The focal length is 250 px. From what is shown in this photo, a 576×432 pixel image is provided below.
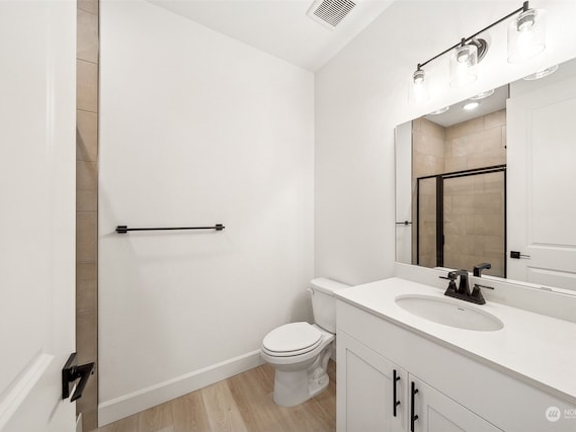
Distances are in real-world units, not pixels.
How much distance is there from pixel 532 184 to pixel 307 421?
1679 millimetres

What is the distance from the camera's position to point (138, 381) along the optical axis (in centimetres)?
157

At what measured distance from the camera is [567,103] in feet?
2.93

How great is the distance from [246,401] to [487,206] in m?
1.81

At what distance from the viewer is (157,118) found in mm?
1618

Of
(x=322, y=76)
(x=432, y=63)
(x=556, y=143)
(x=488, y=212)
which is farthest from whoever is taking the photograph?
(x=322, y=76)

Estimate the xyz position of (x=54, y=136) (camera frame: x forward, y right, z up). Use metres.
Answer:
(0.52, -0.47, 0.16)

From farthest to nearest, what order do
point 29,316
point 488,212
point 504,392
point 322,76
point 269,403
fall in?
point 322,76
point 269,403
point 488,212
point 504,392
point 29,316

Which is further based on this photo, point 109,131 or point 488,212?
point 109,131

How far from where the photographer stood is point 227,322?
1.86 m

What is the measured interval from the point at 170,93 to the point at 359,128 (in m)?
1.32

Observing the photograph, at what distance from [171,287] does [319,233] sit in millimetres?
1222

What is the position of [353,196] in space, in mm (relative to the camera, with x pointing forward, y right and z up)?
(1843, 499, 144)

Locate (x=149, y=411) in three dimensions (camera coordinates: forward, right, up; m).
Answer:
(1.57, -0.86, -1.21)

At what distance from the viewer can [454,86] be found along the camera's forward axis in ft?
4.04

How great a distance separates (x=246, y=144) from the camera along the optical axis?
193 centimetres

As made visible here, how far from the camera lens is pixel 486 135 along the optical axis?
1127 millimetres

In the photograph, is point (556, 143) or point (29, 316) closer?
point (29, 316)

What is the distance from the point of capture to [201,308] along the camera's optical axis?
69.7 inches

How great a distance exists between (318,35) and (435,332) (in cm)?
203

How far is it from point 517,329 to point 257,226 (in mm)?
1588

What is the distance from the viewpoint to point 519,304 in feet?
3.27

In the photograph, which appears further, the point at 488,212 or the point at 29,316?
the point at 488,212
